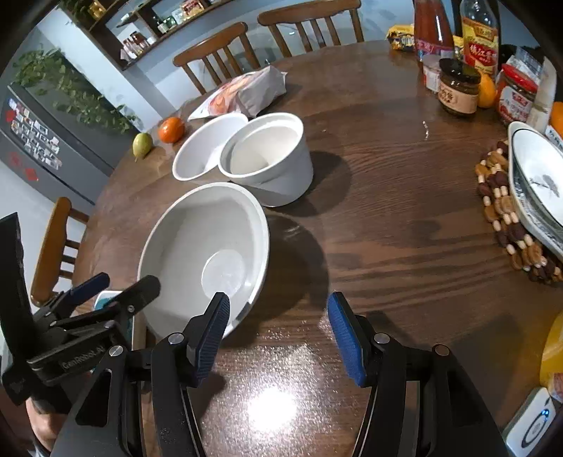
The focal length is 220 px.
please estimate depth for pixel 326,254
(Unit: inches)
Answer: It's about 7.1 inches away.
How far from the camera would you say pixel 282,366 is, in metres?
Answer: 0.154 metres.
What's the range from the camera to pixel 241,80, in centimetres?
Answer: Its depth is about 28.1 centimetres.
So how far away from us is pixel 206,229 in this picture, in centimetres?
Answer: That's 21.1 centimetres.
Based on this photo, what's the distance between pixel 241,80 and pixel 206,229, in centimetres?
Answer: They're about 26.1 centimetres apart.
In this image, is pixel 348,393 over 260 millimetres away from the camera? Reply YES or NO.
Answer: NO.
